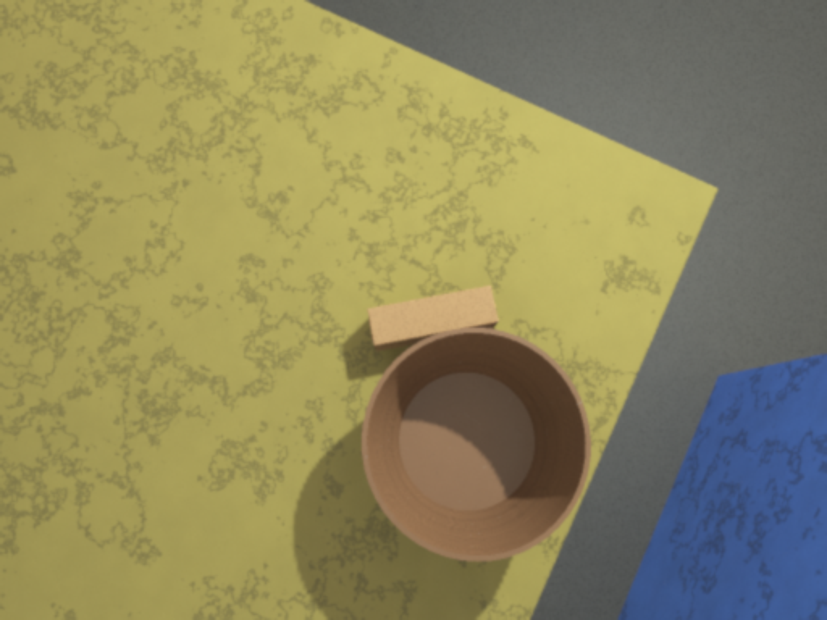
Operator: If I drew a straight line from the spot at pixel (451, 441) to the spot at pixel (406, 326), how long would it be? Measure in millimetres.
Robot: approximately 117 millimetres
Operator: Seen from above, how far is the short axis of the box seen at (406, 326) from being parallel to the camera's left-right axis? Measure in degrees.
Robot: approximately 79°
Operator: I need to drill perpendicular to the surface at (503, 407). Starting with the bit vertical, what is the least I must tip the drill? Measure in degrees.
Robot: approximately 0°
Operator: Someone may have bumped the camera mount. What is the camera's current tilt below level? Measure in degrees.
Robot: approximately 79°
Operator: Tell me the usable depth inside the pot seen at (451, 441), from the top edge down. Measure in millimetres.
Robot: approximately 95 millimetres
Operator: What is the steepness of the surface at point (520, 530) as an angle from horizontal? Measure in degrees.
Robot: approximately 78°
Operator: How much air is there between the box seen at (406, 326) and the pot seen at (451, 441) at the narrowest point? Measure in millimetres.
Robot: approximately 18 millimetres
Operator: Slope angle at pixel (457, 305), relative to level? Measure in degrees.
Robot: approximately 0°
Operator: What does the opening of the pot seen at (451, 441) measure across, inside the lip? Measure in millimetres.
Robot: approximately 174 millimetres
